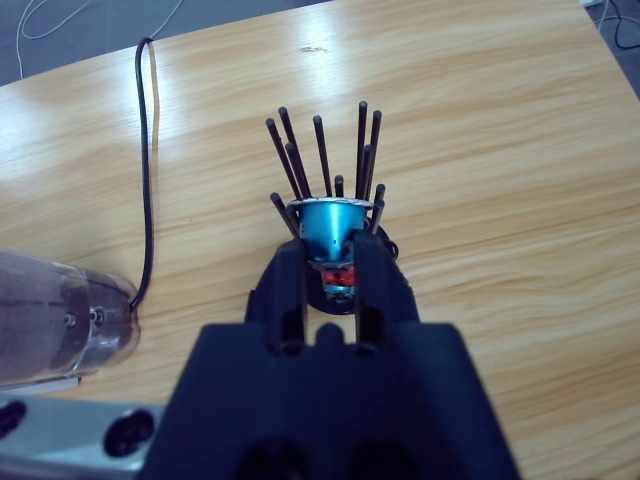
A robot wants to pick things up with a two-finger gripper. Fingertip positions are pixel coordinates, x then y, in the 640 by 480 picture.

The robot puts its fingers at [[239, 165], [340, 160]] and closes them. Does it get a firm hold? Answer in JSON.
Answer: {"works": false, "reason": "blocked"}

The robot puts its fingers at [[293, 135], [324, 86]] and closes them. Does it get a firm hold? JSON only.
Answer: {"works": false, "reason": "finger_hits_object"}

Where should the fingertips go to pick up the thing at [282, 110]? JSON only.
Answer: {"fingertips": [[266, 196], [314, 119]]}

